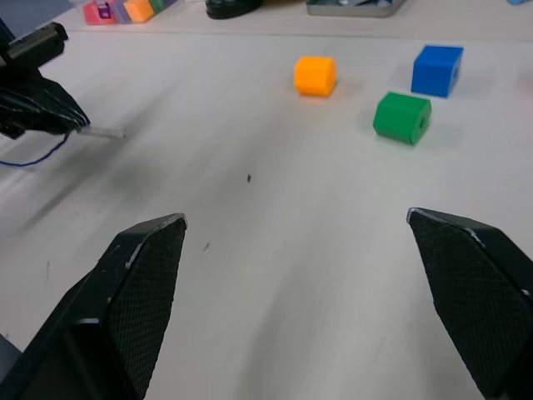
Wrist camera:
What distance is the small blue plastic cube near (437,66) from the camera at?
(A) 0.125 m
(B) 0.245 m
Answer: B
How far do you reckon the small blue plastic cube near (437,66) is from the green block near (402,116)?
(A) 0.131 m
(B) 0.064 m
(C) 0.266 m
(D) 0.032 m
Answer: B
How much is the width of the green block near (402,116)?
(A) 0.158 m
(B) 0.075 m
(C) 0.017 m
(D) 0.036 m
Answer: D
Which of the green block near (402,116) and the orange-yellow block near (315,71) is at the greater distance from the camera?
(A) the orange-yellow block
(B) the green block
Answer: A
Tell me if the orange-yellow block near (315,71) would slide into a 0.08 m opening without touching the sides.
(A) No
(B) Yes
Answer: B
